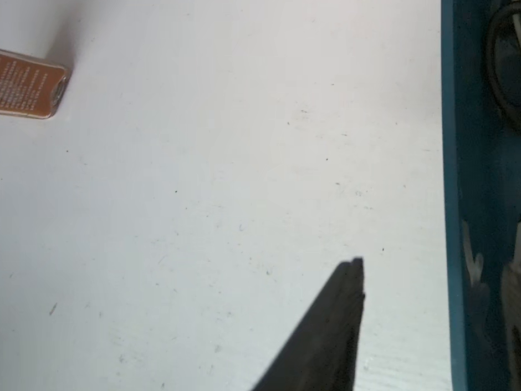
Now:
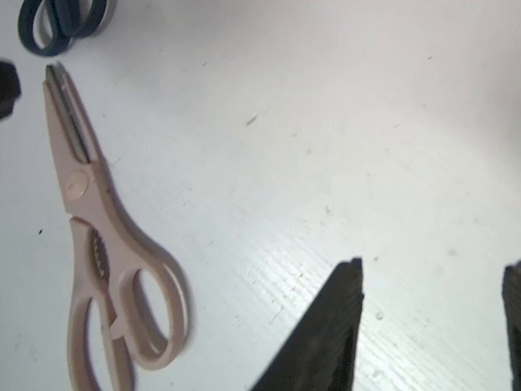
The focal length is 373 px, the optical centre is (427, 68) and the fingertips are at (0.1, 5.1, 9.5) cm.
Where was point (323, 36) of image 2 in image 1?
[97, 209]
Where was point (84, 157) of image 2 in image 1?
out of view
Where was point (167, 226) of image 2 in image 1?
out of view
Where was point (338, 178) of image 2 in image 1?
[126, 325]
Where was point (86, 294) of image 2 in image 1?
out of view
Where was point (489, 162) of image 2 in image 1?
[230, 257]
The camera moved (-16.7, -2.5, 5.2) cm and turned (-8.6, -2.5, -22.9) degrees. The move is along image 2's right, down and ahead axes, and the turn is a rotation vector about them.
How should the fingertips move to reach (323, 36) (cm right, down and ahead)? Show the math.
Same point in image 1: (97, 209)
Lens distortion: small
With the camera's turn undone = (97, 209) rotated by (8.6, 2.5, 22.9) degrees = (114, 19)
Parallax in x = 114 - 323 = -209 px
Pixels from centre = 114 - 427 = -313 px
Depth = (focal length * move right - pixels from centre * move ahead) / parallax = (373 * (-16.7) - (-313) * 5.2) / (-209) = (-6229.1 - (-1627.6)) / (-209) = -4601.5 / (-209) = 22.0 cm
Right of the camera ~ -6.1 cm
Down from the camera ~ -1.7 cm
Offset = (right, down, depth) - fingertips = (-6.1, -1.7, 22.0) - (0.1, 5.1, 9.5) = (-6.2, -6.8, 12.5) cm
Between the fingers? no
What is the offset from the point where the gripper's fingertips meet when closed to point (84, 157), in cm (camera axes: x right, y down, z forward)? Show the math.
Same point in image 1: out of view, so can't triangulate
Depth ~ 23.7 cm
Right of the camera ~ -21.9 cm
Down from the camera ~ 5.3 cm
Offset = (right, down, depth) - fingertips = (-21.9, 5.3, 23.7) - (0.1, 5.1, 9.5) = (-22.0, 0.2, 14.2) cm
Between the fingers? no
